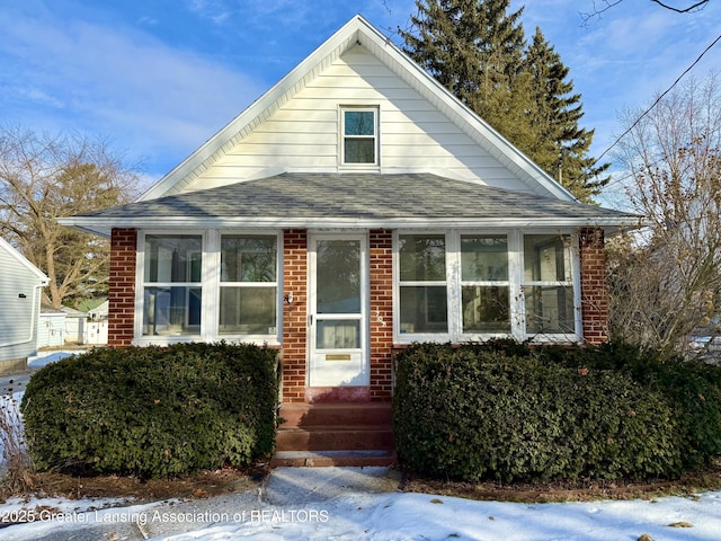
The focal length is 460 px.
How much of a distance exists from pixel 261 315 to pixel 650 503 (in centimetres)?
517

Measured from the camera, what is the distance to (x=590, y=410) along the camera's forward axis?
15.5 ft

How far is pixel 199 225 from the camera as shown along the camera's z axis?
6.51 meters

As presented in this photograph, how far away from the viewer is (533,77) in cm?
2545

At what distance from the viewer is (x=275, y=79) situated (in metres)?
8.27

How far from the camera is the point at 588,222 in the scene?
6.71 m

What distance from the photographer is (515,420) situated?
15.3ft

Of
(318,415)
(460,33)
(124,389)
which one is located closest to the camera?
(124,389)

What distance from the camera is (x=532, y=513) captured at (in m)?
4.11

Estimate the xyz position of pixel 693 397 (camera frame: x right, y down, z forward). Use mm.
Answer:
(3531, 1344, 4930)

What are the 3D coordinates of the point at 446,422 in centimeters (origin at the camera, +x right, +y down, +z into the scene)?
(88, 155, 474)

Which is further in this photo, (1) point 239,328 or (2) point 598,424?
(1) point 239,328

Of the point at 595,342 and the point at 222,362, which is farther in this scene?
the point at 595,342

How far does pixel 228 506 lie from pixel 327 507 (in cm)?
94

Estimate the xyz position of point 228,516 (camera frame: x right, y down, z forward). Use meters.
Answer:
(-1.19, 2.22, 4.19)

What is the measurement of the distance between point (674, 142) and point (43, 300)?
3449 centimetres

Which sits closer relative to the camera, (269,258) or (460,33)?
(269,258)

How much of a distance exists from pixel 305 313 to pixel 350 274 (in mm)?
901

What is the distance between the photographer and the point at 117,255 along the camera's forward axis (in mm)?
6797

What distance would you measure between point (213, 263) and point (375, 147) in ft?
12.2

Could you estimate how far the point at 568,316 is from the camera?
7082 millimetres

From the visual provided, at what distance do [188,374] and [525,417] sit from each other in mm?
3626

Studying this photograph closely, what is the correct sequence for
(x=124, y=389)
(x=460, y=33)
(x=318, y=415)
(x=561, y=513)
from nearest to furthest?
(x=561, y=513), (x=124, y=389), (x=318, y=415), (x=460, y=33)
